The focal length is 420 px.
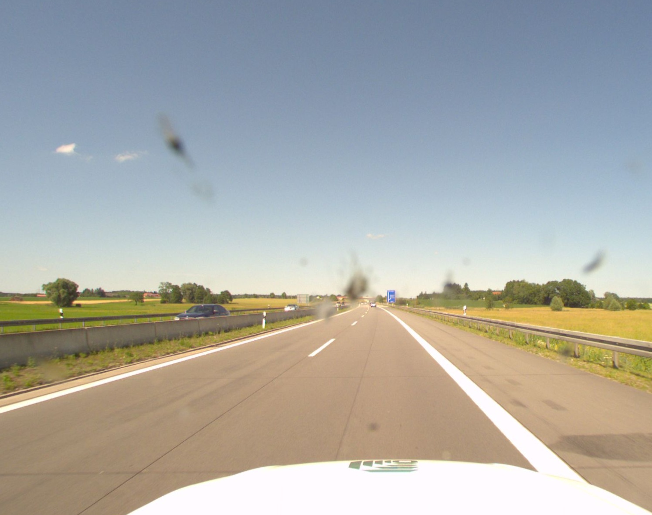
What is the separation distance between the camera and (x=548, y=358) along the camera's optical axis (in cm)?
1020

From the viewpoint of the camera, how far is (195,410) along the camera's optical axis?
247 inches

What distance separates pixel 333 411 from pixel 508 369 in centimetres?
497

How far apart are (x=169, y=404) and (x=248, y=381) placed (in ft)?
6.61

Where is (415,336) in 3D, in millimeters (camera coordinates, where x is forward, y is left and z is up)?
(18355, -4098, -3519)

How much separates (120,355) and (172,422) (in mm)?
7774

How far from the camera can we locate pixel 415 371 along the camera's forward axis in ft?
29.0

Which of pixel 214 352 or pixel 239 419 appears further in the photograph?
pixel 214 352

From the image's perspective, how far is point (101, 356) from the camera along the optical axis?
39.2 feet

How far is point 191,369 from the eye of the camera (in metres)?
10.4

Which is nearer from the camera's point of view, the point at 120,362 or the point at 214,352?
the point at 120,362

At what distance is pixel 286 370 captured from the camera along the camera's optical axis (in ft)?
31.7

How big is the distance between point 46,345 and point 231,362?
4.30 metres

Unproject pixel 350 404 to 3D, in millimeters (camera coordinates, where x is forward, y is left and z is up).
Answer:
(6149, -380, -2184)

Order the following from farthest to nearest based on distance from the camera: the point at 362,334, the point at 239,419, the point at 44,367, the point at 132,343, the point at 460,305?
the point at 460,305, the point at 362,334, the point at 132,343, the point at 44,367, the point at 239,419

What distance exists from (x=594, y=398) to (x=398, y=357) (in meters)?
5.93

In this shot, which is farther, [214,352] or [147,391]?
[214,352]

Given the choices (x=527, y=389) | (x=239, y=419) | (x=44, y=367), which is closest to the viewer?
(x=239, y=419)

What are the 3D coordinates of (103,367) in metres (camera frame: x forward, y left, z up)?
(10.96, 5.39, -2.72)

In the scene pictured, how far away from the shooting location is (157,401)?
23.1 feet

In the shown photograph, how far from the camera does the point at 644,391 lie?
6140 mm

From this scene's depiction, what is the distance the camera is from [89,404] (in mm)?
6990

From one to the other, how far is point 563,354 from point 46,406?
11971 mm
